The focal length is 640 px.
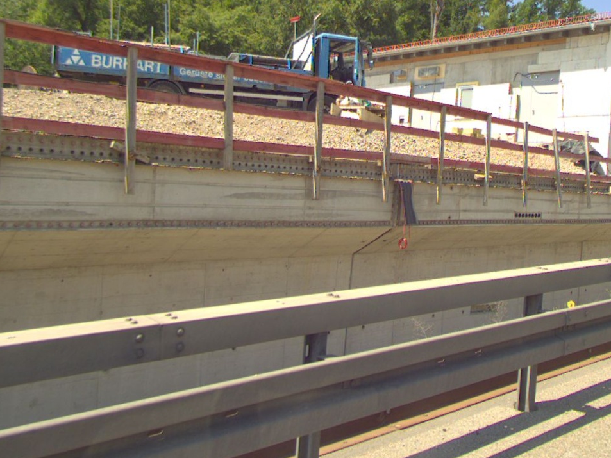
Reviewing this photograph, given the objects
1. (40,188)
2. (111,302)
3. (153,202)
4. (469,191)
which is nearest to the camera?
(40,188)

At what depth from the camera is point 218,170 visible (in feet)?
31.8

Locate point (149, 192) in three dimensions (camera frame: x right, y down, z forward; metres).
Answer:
(-2.15, -0.50, 9.01)

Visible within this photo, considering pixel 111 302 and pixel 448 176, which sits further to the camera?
pixel 448 176

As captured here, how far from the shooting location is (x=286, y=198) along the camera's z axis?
10.5m

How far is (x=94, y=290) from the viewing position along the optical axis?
9.80 m

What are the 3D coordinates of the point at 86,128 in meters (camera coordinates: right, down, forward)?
(-2.79, -1.25, 8.27)

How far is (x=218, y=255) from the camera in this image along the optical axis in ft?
36.0

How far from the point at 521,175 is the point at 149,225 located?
9.42 m

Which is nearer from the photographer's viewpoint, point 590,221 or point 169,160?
point 169,160

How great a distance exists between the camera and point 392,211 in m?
12.1

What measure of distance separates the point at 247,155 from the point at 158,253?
2049 mm

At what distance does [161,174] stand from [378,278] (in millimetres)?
6009

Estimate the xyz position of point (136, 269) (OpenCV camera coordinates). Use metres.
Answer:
(-2.63, 0.60, 10.18)

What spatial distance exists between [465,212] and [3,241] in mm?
9019

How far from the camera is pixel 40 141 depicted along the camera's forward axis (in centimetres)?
806

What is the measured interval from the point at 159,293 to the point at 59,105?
3264 millimetres

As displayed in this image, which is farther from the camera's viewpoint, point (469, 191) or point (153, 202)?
point (469, 191)

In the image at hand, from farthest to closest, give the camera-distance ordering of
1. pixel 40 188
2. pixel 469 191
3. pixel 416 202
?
1. pixel 469 191
2. pixel 416 202
3. pixel 40 188

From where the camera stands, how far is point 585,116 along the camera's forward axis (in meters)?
19.6

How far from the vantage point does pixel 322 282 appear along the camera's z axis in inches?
496

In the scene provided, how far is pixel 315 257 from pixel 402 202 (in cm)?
197

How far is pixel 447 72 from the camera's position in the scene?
78.5ft
